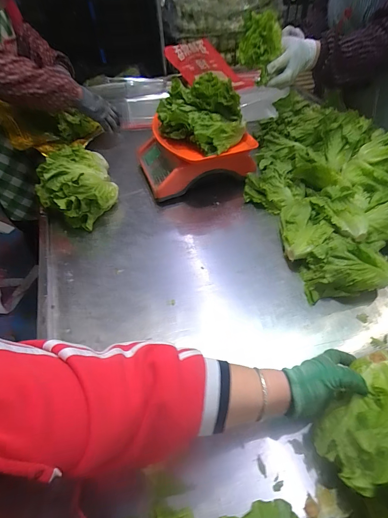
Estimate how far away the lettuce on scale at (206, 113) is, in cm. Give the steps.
Endpoints: (156, 112), (241, 113)
Actual size ~ 21.7 cm
Apparent size = sqrt((241 - 156)**2 + (113 - 112)**2) = 85 px
Focal length ~ 290 px
Distance = focal length * actual size / apparent size = 290 * 21.7 / 85 = 74.0 cm
